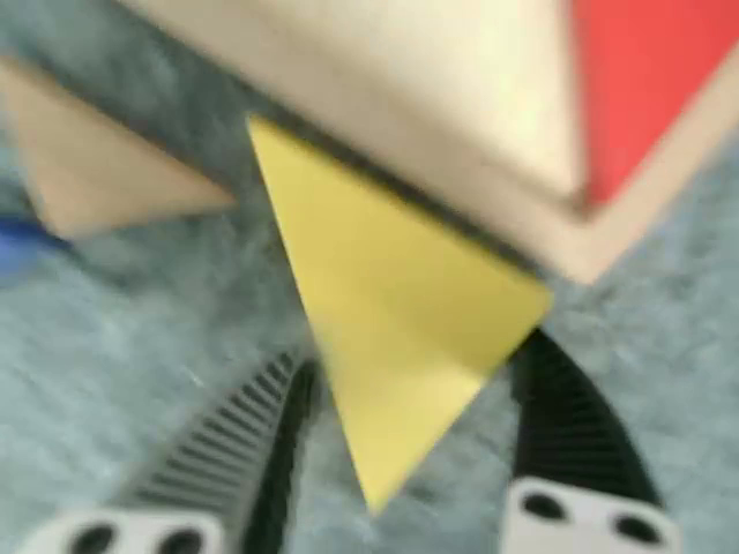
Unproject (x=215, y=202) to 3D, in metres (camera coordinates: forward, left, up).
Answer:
(0.105, 0.031, 0.015)

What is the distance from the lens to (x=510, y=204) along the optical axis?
0.352 feet

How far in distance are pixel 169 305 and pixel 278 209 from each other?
3.6 centimetres

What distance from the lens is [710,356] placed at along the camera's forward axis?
0.404 ft

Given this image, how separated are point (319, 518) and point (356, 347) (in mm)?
58

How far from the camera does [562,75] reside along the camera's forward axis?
0.324ft

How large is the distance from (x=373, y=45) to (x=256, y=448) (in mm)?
75

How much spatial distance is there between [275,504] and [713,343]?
10.4 centimetres

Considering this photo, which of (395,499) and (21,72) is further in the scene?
(395,499)

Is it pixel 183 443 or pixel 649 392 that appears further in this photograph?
pixel 649 392

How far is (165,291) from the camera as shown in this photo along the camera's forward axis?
0.377 ft

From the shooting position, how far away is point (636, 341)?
0.12m

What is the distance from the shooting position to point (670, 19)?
0.09 meters

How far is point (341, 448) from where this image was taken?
0.13 meters

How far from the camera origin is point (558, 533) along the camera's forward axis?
6.8 cm

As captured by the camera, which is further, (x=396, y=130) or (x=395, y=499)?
(x=395, y=499)

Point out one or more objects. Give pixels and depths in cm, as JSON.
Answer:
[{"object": "tray", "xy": [381, 115], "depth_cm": 10.1}, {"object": "yellow triangle", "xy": [393, 300], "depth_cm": 10.9}]

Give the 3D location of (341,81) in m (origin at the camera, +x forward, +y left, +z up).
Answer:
(0.099, 0.005, 0.037)
